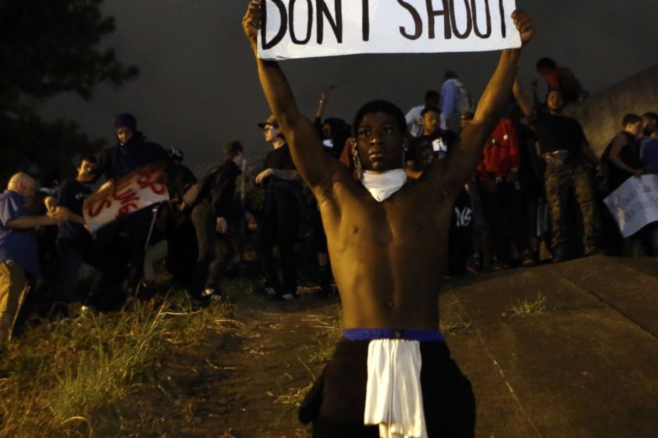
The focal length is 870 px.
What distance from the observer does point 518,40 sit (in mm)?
3979

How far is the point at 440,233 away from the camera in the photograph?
3.05 metres

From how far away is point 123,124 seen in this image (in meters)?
7.97

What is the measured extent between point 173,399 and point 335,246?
2665 mm

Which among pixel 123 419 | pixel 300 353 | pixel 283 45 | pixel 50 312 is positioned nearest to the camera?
pixel 283 45

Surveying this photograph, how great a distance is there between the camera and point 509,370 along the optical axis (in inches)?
207

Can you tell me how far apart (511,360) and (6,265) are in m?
4.12

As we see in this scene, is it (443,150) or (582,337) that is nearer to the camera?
(582,337)

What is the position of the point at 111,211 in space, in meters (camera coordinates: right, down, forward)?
(-1.88, -0.07, 7.78)

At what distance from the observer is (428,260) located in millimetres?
2975

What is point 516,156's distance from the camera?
8.66 metres

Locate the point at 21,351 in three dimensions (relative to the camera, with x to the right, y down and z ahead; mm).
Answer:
(-2280, 979, 6764)

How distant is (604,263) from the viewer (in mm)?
7508

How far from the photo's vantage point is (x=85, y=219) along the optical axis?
7.73 m

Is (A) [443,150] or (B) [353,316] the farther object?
(A) [443,150]

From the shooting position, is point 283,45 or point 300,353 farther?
point 300,353

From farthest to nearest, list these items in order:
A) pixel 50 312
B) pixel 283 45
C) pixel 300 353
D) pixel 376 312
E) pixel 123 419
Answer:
1. pixel 50 312
2. pixel 300 353
3. pixel 123 419
4. pixel 283 45
5. pixel 376 312

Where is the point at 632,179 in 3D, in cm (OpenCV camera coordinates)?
(304, -39, 855)

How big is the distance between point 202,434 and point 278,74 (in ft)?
7.30

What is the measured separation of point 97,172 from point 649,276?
4.89 meters

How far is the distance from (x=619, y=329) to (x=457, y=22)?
2.66m

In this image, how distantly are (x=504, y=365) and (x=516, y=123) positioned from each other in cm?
466

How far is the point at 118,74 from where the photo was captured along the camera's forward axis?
1577 cm
